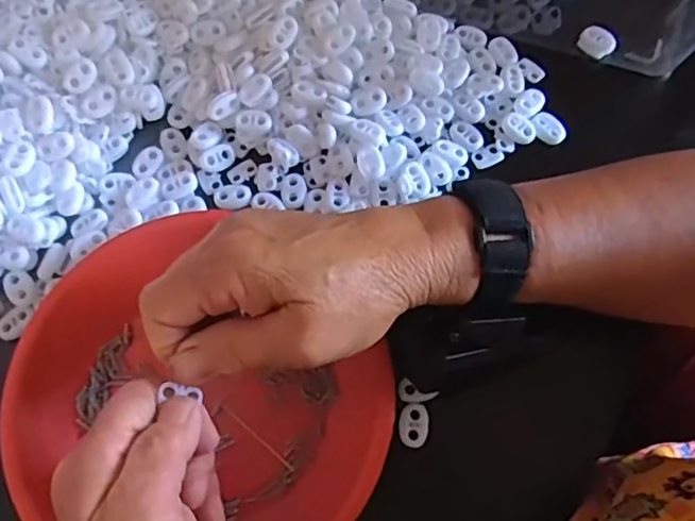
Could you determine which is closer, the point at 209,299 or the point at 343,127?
the point at 209,299

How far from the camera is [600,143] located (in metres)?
0.45

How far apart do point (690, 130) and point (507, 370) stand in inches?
7.97

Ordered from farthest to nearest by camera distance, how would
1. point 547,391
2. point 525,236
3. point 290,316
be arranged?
point 547,391, point 525,236, point 290,316

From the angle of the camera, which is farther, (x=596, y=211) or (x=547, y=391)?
(x=547, y=391)

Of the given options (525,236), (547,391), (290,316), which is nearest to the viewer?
(290,316)

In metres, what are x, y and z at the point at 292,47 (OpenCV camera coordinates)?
(-0.034, -0.132, 0.376)

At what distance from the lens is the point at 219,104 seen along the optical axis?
0.37m

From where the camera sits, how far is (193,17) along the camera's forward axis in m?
0.38

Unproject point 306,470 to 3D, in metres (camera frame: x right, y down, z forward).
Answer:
(-0.021, 0.109, 0.316)

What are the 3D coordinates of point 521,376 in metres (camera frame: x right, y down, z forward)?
(0.104, 0.070, 0.365)

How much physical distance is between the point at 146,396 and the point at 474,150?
0.24m

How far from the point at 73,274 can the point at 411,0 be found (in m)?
0.27

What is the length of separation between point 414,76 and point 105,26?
0.19 m

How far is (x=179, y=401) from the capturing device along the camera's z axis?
0.848 feet

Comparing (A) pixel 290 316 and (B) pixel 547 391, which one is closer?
(A) pixel 290 316

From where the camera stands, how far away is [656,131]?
417 millimetres

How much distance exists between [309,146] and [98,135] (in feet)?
0.43

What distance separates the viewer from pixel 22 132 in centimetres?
35.4

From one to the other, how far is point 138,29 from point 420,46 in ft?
0.58

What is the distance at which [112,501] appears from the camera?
0.713ft

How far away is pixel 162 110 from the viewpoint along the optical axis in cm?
37.7

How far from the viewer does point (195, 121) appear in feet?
1.26
